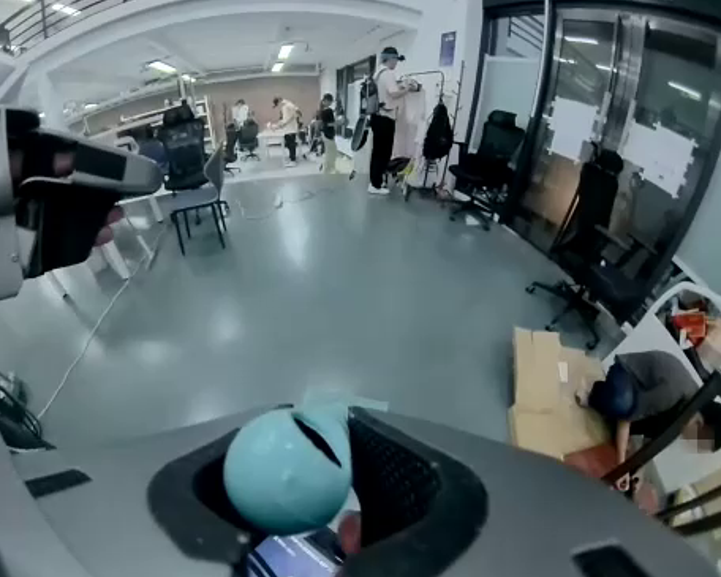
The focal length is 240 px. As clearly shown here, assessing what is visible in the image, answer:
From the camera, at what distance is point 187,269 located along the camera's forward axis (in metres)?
1.51

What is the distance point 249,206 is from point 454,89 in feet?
9.28

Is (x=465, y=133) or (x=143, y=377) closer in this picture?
(x=143, y=377)

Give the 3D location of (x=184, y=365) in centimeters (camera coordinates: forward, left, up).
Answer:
(96.3, 86.3, -39.1)

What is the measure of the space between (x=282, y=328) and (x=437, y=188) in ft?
9.03

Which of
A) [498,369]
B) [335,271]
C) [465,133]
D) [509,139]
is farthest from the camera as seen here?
[465,133]

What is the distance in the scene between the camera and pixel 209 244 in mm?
1794

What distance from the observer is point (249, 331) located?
1182 millimetres

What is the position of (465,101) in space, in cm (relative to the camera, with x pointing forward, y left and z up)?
(250.4, -139.6, 234.2)

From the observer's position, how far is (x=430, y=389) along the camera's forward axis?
1.07 metres

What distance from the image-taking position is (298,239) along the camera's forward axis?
6.396 ft

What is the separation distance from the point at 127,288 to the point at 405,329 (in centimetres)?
198.3

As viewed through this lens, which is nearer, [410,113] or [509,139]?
[509,139]

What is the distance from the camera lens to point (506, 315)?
1.51 metres

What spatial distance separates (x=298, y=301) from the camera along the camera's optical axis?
1.40 meters

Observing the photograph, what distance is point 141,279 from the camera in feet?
4.52

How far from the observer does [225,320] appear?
3.985ft

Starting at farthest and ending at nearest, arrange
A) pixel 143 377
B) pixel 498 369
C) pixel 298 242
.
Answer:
pixel 298 242 → pixel 498 369 → pixel 143 377

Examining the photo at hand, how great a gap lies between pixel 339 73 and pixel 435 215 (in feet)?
17.82

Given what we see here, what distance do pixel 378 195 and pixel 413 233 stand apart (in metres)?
1.02

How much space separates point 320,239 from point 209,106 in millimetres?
5599

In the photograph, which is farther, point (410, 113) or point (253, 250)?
point (410, 113)

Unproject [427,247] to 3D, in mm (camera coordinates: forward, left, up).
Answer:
(2050, -586, 354)
